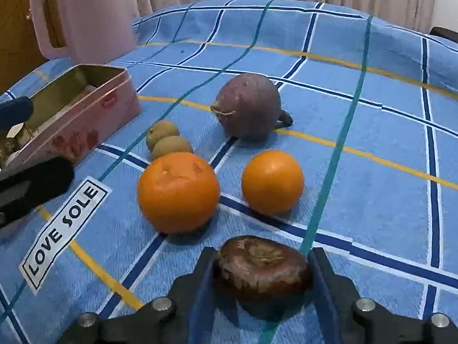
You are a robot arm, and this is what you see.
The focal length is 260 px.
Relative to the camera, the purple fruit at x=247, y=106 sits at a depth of seventeen centimetres.
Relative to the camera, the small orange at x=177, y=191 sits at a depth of thirteen centimetres.
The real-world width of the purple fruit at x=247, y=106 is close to five centimetres.
